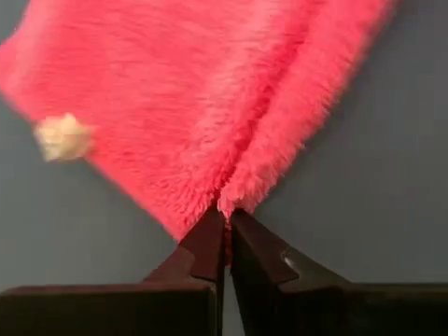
Operator: Hey, is the small pale tag at pixel (63, 137) within 0.04m of your fingertips right now? True or false?
Robot: false
